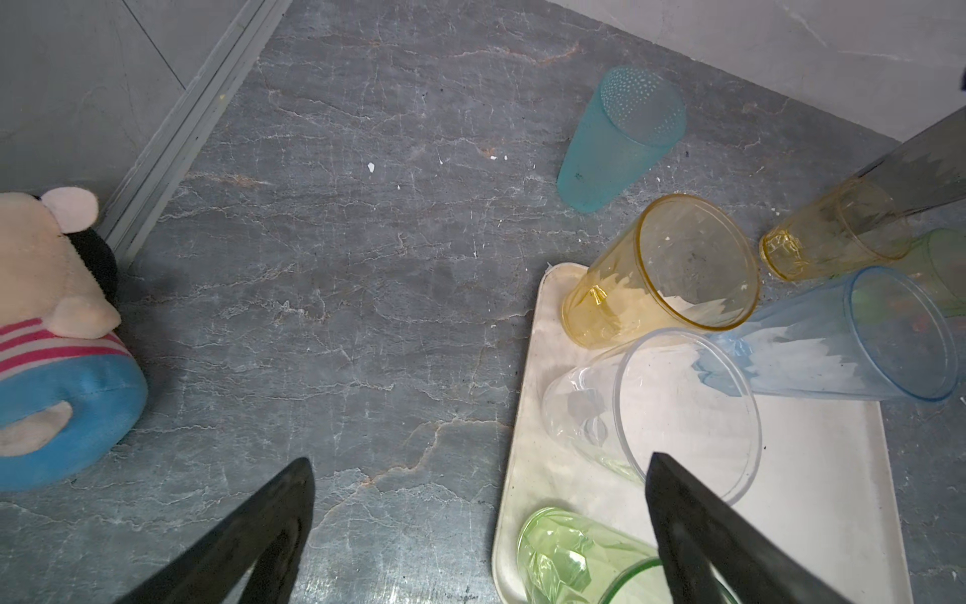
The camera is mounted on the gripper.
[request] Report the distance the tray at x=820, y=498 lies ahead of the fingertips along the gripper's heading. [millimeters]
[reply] Estimated 141 mm.
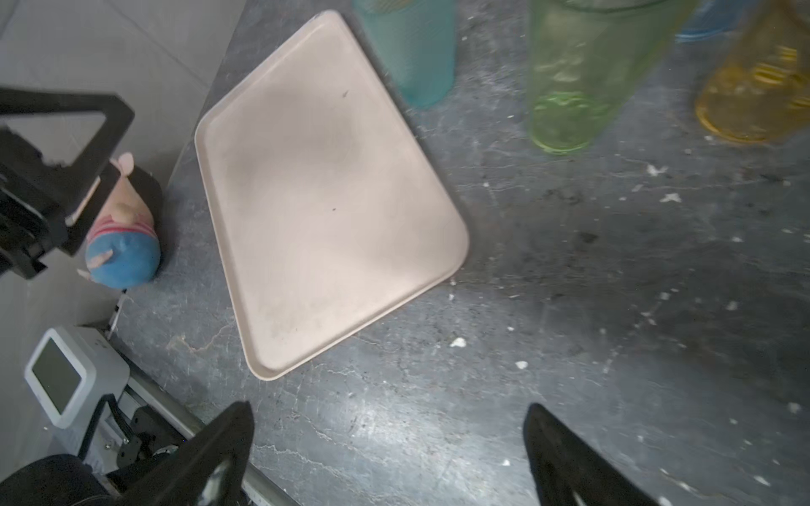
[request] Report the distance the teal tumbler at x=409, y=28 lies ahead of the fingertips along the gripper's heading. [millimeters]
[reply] Estimated 198 mm.
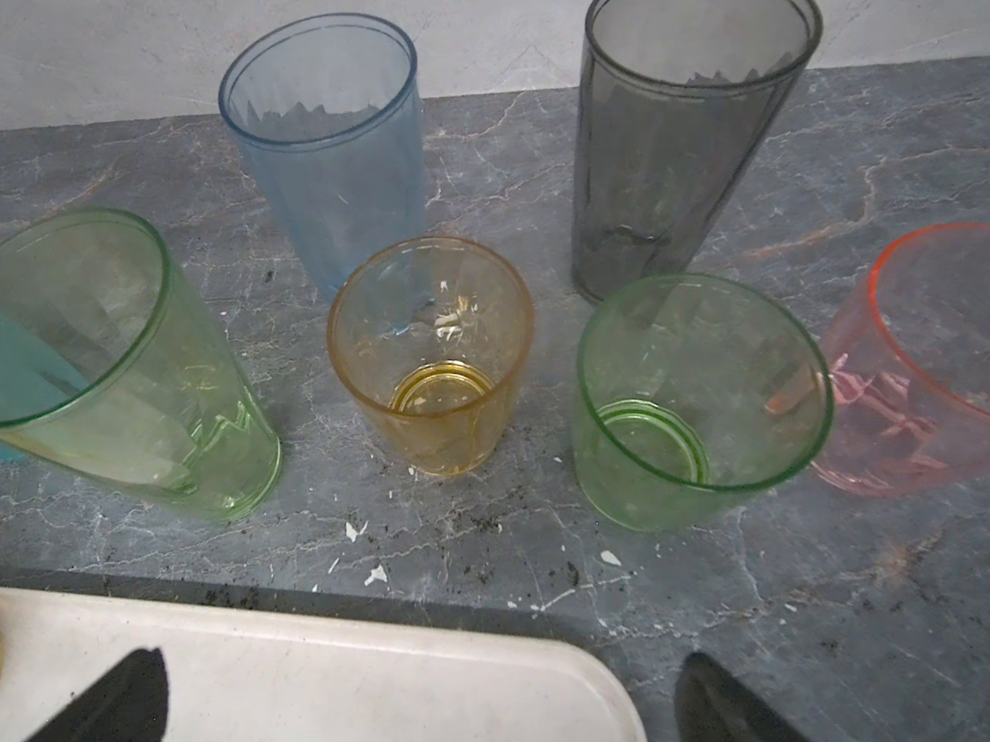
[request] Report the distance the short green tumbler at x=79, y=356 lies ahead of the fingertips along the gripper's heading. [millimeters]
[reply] Estimated 130 mm.
